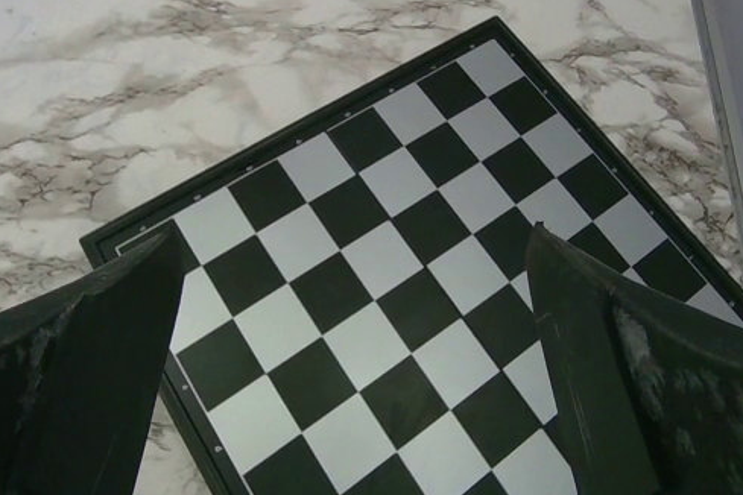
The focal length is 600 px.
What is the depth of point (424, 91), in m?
0.405
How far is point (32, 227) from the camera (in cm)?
36.0
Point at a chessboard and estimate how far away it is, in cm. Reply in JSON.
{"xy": [406, 304], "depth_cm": 34.1}
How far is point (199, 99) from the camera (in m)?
0.409
